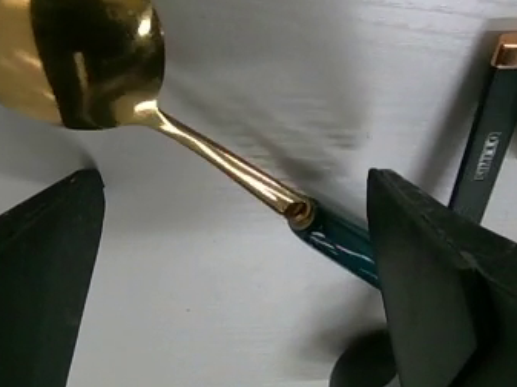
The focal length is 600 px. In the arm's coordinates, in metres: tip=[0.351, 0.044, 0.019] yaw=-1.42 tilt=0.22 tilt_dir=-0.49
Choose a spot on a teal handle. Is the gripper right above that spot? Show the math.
Teal handle: at (339, 238)
Going straight down, the gripper lands at: (229, 168)
Offset right in the picture ~ 0.025 m
Offset up in the picture ~ -0.009 m
Picture right, in the arm's axes = (cos(yaw), sin(yaw)) = (cos(-1.42), sin(-1.42)) = (0.150, -0.989)
Picture up, in the arm's axes = (-sin(yaw), cos(yaw)) = (0.989, 0.150)
Move = offset right * picture right + offset up * picture up = 0.025 * (0.150, -0.989) + (-0.009) * (0.989, 0.150) = (-0.005, -0.026) m
New position = tip + move = (0.351, 0.044) + (-0.005, -0.026) = (0.346, 0.018) m
Distance to move = sqrt((-0.005)**2 + (-0.026)**2) = 0.026 m
Lined up (within 0.02 m)? 0.026 >= 0.02, so no
